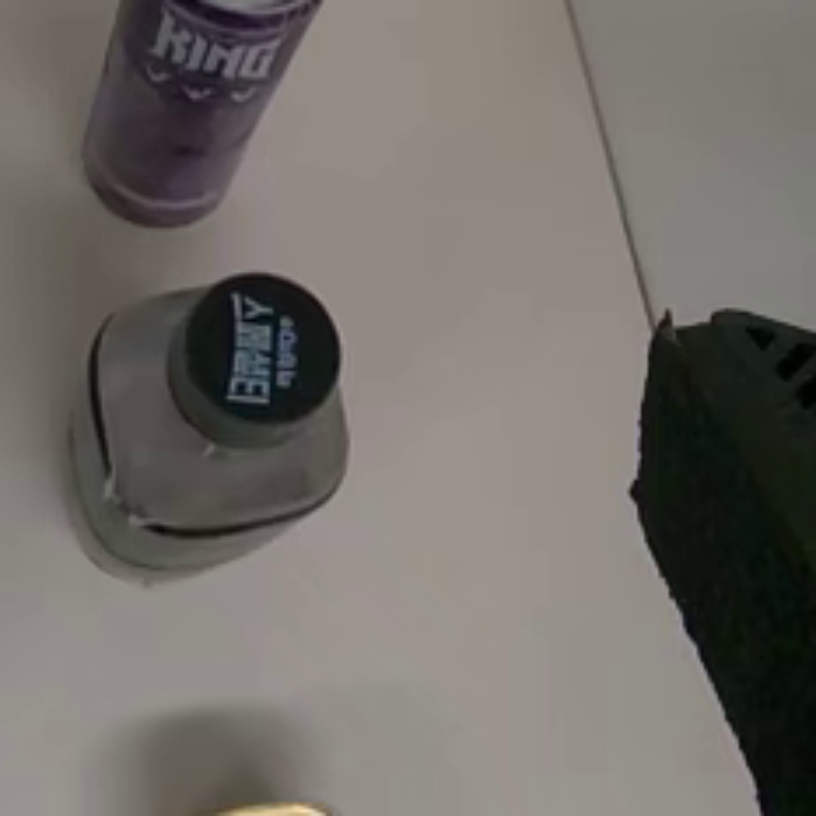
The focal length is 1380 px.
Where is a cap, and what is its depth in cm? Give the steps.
Pixel: (257, 341)
Edges: (190, 422), (314, 298)
Span in pixels = √((314 − 190)² + (422 − 298)²) = 175 px
Real span ≈ 4.2 cm
Distance = focal length × real span ÷ span in pixels = 1380 × 4.2 ÷ 175 = 33.1 cm
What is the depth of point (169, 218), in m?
0.500
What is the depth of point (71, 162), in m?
0.511
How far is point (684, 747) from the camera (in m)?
0.486
